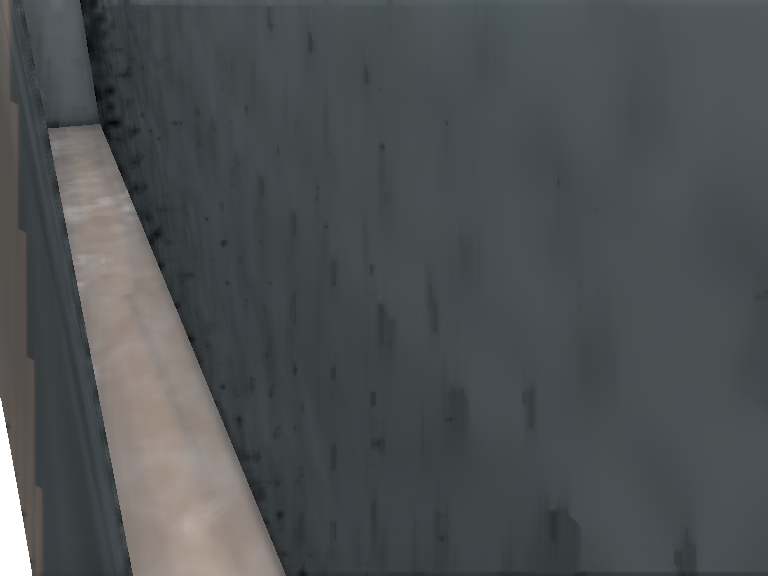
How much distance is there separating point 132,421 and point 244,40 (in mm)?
338

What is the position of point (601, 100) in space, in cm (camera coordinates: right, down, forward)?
(3.3, -2.9, 11.1)

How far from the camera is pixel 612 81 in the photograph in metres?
0.11

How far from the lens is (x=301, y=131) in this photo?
24.6cm

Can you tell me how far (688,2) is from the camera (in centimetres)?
9.3

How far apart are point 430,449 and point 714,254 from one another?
11.4 centimetres

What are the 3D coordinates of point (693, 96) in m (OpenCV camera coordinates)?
(0.041, -0.025, 0.095)

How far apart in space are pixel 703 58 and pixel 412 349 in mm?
116

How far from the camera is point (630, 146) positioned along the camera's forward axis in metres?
0.11

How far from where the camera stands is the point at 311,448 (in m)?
0.31

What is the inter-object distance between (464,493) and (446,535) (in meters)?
0.02

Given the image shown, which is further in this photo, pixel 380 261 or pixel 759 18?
pixel 380 261

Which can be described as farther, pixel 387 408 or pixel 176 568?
pixel 176 568

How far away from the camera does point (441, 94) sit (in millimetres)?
155

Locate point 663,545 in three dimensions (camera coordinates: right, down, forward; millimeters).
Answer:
(45, 41, 117)

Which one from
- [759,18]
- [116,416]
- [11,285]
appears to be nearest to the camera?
[11,285]

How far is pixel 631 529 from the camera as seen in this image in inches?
4.86

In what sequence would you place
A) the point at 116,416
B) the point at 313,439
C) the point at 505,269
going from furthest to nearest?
the point at 116,416, the point at 313,439, the point at 505,269

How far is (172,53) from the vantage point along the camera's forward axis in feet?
1.47

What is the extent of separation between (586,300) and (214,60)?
275 mm

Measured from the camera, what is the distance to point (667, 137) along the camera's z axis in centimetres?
10.1

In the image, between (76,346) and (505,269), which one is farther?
(505,269)
